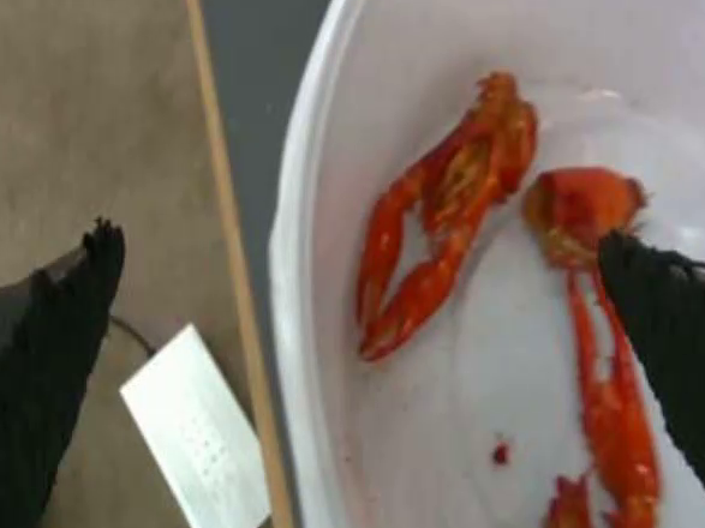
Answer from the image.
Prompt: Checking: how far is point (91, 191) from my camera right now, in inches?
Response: About 38.4 inches.

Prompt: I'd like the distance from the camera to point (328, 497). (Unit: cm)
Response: 10.6 centimeters from the camera.

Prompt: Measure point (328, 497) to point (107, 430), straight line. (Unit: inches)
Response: My estimate is 33.5 inches.

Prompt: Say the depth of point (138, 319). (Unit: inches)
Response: Around 36.5 inches.

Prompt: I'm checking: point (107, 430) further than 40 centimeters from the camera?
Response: Yes

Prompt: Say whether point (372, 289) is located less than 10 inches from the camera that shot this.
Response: Yes

